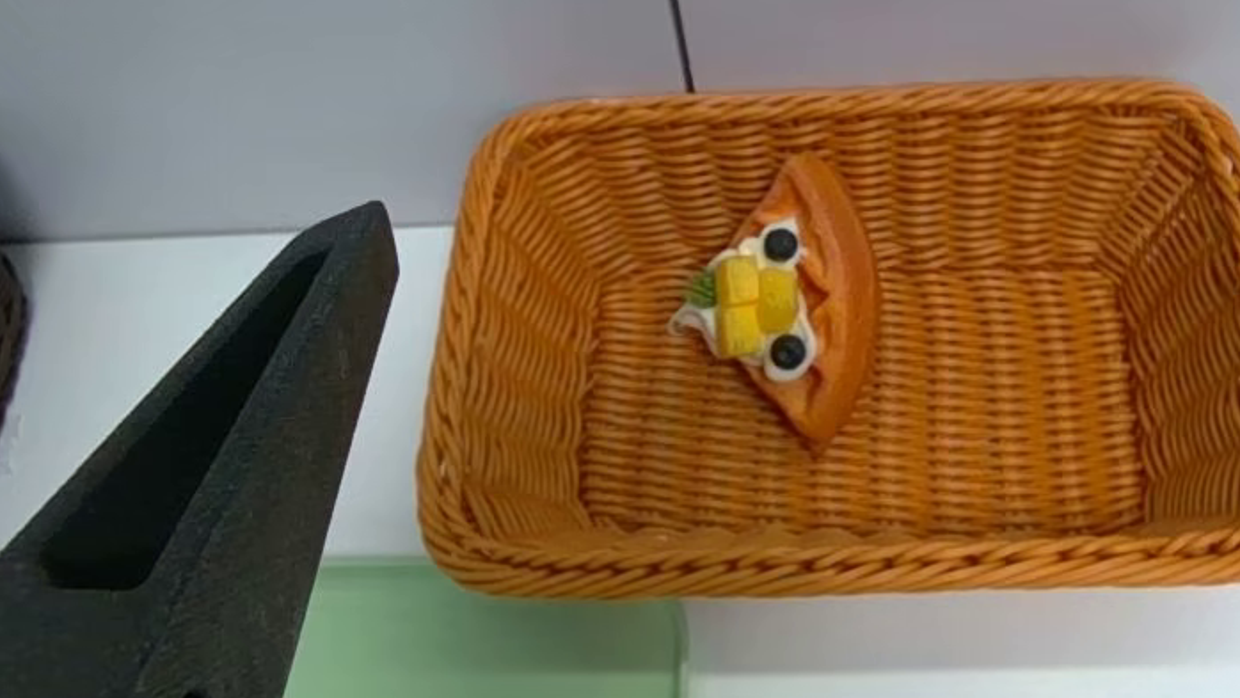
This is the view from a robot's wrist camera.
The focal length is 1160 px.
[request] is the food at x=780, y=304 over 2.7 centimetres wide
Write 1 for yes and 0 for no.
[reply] 1
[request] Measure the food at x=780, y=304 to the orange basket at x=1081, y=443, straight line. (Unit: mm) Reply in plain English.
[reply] Measured point to point, the food at x=780, y=304 and the orange basket at x=1081, y=443 are 137 millimetres apart.
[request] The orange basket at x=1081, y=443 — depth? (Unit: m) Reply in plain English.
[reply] The camera is separated from the orange basket at x=1081, y=443 by 0.457 metres.
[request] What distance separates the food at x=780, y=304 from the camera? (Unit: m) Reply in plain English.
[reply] The depth of the food at x=780, y=304 is 0.421 metres.
